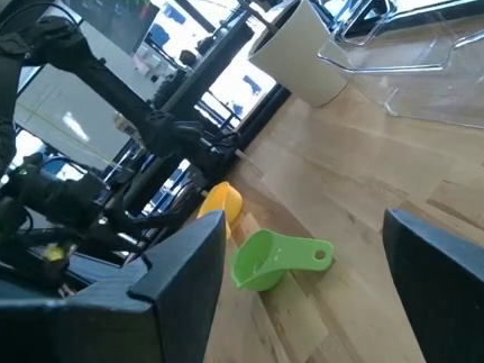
Compute the depth of the green measuring cup in camera coordinates.
A: 37.0 cm
B: 18.1 cm
=> A
sideways offset the green measuring cup vs gripper
=> Left by 1.2 cm.
Based on the hand-eye camera, up or down to aim at the green measuring cup?
A: up
B: down
=> B
